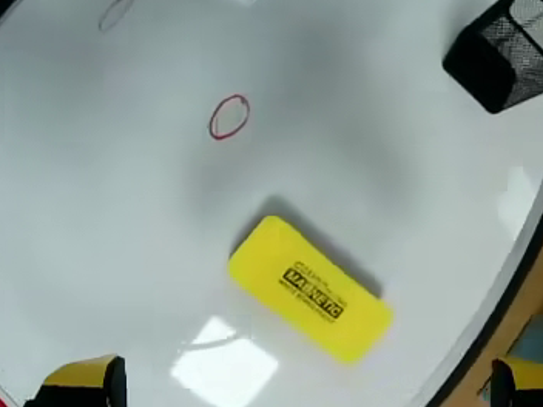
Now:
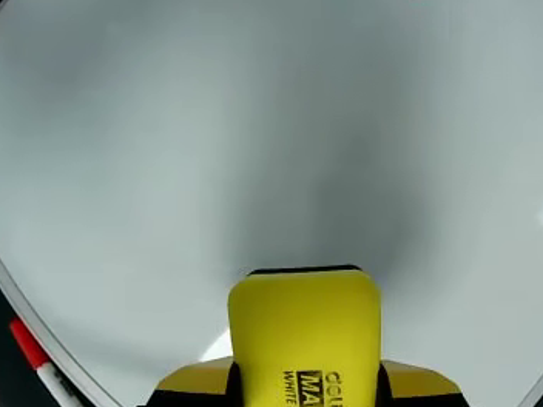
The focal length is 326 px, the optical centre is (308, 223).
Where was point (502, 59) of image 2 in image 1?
[308, 189]
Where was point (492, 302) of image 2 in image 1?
[297, 401]
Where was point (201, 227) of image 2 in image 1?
[86, 354]
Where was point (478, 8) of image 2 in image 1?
[291, 130]
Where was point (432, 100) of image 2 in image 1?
[226, 255]
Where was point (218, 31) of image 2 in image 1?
[68, 208]
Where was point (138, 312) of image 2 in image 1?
hidden
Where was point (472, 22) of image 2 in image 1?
[279, 153]
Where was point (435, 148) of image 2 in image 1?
[229, 296]
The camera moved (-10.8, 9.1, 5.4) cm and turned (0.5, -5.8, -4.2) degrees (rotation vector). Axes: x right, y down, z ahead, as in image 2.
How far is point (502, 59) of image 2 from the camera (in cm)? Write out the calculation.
Same point in image 1: (308, 189)
Lens distortion: too large to triangulate
Estimated depth: about 17.4 cm
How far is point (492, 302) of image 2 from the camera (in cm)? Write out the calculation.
Same point in image 1: (297, 401)
Lens distortion: too large to triangulate
Estimated depth: about 17.0 cm
